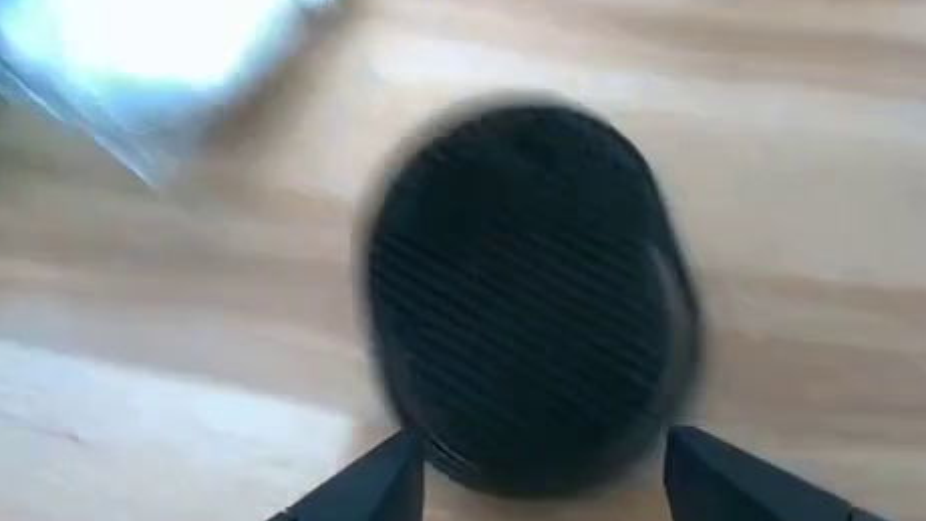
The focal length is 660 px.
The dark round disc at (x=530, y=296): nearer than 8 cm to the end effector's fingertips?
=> yes
